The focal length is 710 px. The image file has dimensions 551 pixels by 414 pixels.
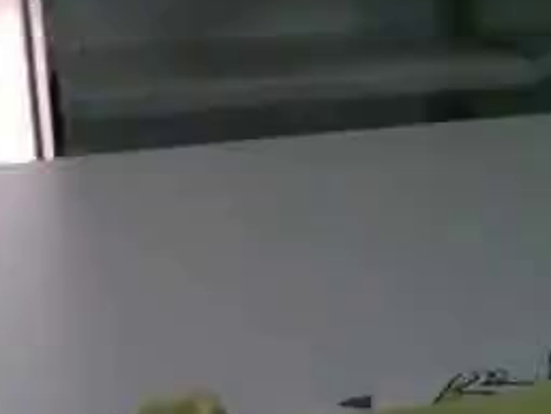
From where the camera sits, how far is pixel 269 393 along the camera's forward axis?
300 mm

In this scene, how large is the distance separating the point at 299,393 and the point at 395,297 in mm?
106

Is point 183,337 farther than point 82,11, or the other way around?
point 82,11

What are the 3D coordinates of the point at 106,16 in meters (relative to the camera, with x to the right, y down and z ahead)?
(-0.349, -0.389, 1.438)

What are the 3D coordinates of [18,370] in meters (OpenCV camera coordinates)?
(-0.117, 0.074, 0.302)

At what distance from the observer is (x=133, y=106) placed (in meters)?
1.131

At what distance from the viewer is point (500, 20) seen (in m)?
1.724

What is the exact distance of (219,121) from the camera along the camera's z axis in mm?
1574

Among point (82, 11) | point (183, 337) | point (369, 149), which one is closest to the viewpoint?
point (183, 337)

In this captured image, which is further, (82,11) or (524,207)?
(82,11)

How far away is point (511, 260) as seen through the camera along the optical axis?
43.9cm

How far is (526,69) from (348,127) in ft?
1.324

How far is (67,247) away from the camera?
42.8 cm

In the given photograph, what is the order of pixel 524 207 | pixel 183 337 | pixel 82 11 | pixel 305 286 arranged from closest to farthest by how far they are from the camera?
pixel 183 337 → pixel 305 286 → pixel 524 207 → pixel 82 11

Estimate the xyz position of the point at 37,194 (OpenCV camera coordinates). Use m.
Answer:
(-0.181, -0.011, 0.517)

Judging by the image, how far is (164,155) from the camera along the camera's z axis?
0.611m

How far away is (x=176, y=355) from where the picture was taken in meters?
0.324

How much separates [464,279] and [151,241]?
0.184 meters

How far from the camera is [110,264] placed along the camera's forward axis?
0.409 meters

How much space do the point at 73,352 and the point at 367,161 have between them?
350 mm

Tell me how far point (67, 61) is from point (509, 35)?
964 millimetres

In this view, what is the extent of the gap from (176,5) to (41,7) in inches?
22.16

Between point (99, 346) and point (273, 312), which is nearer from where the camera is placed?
point (99, 346)
